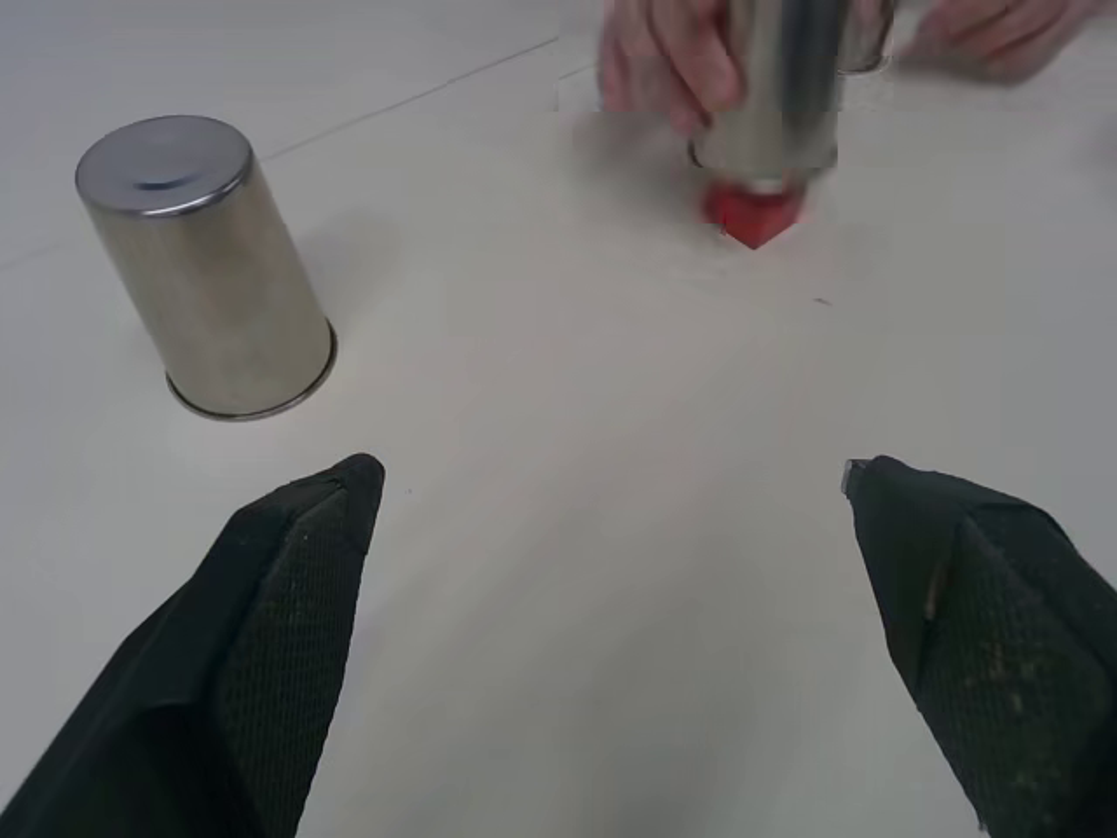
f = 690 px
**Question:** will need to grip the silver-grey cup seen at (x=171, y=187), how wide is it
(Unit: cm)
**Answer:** 5.1

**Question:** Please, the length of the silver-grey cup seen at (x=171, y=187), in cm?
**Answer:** 9.8

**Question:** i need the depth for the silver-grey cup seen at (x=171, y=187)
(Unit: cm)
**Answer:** 19.0

